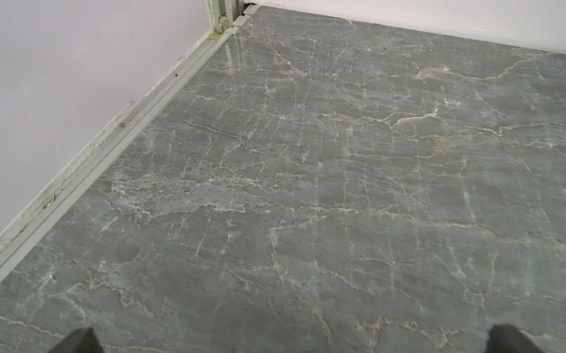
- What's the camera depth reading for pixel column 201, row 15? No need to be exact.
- About 45 cm
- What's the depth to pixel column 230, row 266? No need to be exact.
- About 23 cm
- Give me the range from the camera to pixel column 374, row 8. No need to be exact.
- About 42 cm
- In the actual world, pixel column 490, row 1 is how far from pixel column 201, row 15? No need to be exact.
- About 32 cm
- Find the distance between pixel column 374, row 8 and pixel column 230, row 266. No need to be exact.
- About 32 cm
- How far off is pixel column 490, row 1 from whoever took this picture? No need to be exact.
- About 38 cm
